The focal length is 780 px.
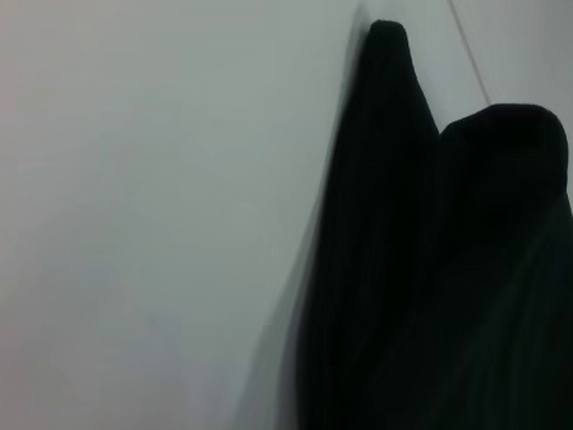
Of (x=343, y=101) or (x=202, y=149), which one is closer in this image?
(x=202, y=149)

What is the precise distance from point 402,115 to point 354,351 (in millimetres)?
93

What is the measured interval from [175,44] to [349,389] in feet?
0.341

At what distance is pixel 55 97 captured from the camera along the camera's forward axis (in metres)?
0.144

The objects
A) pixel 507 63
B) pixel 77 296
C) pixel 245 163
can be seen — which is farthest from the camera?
pixel 507 63

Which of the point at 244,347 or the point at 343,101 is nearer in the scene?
the point at 244,347

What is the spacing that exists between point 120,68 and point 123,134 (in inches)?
0.56

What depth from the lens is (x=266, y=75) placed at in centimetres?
21.3

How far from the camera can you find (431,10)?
1.132 ft

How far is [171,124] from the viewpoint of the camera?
17.3 cm

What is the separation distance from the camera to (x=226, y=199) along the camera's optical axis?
0.615 feet

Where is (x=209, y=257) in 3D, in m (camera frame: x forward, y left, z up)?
(0.178, 0.018, -0.010)

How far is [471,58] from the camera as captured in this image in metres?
0.387

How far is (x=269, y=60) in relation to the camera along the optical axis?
0.708 ft

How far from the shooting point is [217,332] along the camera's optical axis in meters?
0.177

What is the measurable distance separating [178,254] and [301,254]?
0.179ft

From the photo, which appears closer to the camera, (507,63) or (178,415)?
(178,415)

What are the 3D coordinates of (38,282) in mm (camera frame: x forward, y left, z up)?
(134, 43, -12)

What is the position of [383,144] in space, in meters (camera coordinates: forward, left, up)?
(0.260, -0.032, 0.023)

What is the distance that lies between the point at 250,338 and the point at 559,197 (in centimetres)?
12.6

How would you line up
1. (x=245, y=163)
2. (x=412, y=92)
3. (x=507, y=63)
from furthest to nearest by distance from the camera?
(x=507, y=63) > (x=412, y=92) > (x=245, y=163)

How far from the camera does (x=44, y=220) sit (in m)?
0.137

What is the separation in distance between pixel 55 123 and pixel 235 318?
0.217 ft
